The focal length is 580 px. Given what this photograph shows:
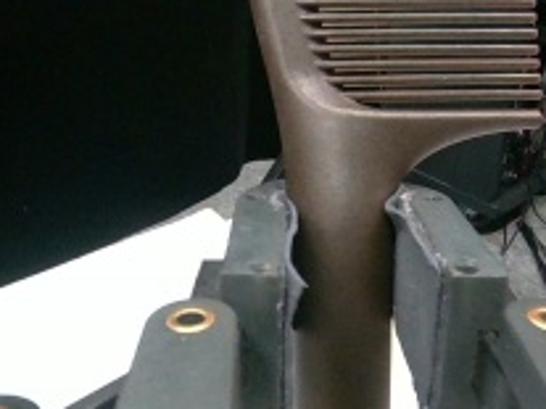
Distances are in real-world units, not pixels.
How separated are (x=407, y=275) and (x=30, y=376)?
0.329 metres

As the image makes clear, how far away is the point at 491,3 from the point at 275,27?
1.45 inches

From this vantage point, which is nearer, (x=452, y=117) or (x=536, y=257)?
(x=452, y=117)

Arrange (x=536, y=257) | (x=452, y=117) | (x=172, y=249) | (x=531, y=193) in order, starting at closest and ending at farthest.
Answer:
(x=452, y=117), (x=172, y=249), (x=536, y=257), (x=531, y=193)

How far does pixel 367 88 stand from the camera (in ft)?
0.317

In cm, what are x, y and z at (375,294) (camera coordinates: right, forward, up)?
(1.8, 10.1, -1.6)

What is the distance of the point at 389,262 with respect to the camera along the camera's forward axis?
101mm

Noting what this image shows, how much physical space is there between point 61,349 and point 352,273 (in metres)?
0.323

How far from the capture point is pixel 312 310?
10.2 cm

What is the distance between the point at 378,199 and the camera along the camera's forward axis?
3.81 inches

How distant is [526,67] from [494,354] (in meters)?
0.051

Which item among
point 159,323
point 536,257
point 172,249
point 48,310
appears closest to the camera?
point 159,323

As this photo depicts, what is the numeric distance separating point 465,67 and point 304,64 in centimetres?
2.7

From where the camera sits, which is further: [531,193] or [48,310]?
[531,193]

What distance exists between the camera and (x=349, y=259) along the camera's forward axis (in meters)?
0.098

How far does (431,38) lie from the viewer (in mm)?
95

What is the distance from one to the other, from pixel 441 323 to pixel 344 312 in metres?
0.027

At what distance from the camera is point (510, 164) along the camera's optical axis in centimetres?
162.8

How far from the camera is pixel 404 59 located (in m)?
0.096

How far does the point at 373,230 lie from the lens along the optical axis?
3.86 inches

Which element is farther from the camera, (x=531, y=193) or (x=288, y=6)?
(x=531, y=193)

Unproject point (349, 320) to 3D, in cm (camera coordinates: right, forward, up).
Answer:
(1.3, 10.0, -2.0)

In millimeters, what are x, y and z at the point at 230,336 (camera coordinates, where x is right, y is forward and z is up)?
(-5, 69, -16)
